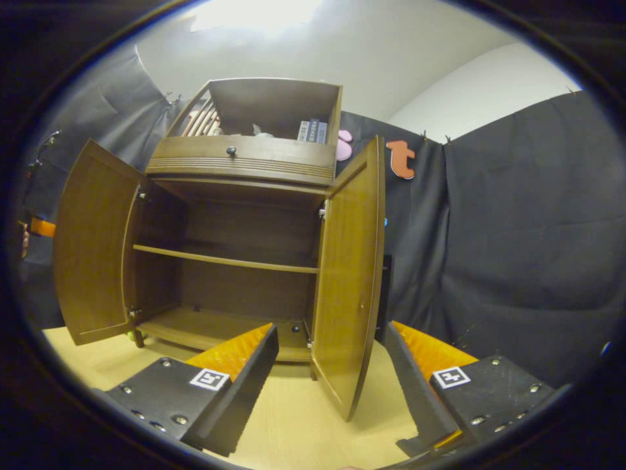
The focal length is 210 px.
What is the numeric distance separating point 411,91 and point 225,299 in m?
2.78

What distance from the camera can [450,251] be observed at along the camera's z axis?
3.008 feet

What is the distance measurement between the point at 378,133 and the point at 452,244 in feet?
2.77

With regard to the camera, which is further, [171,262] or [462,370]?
[171,262]

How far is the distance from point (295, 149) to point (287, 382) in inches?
29.73

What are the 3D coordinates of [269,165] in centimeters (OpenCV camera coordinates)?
(-11.8, -21.0, 52.2)

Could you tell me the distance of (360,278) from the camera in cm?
25.0

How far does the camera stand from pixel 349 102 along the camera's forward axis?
82.72 inches

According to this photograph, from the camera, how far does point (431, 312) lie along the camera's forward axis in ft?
2.94

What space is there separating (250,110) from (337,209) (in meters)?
0.87

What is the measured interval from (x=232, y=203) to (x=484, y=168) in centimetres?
126.9

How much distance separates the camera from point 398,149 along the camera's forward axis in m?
1.07

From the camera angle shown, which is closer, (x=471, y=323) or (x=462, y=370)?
(x=462, y=370)

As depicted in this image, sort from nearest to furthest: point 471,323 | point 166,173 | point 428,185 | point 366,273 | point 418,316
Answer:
point 366,273 < point 166,173 < point 471,323 < point 418,316 < point 428,185

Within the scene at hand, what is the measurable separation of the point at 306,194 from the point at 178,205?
512 millimetres

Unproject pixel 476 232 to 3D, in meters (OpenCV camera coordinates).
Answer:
(0.791, -0.019, 0.790)

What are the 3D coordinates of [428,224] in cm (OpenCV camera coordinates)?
(59.8, -6.4, 97.0)

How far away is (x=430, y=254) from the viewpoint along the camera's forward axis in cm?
95.0

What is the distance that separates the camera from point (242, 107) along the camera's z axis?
2.695 ft

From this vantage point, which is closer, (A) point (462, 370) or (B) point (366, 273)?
(A) point (462, 370)

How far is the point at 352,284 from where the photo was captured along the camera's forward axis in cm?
27.5

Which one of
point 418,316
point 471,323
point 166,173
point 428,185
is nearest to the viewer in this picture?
point 166,173

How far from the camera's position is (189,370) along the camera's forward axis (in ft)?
0.21
